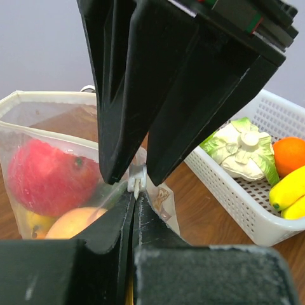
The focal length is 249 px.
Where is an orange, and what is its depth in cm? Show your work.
Location: (292, 154)
Opposite edges: (283, 138), (298, 168)
Span in pixels = √((298 − 283)² + (168 − 138)²) = 34 px
Real span ≈ 6.1 cm
Depth = focal length × real span / span in pixels = 249 × 6.1 / 34 = 44.7 cm
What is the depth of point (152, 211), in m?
0.108
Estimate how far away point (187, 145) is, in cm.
12.2
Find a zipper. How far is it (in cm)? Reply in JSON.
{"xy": [137, 184], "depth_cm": 13.6}
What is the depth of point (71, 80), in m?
0.695
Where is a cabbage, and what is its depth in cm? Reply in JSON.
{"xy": [239, 149], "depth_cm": 42.7}
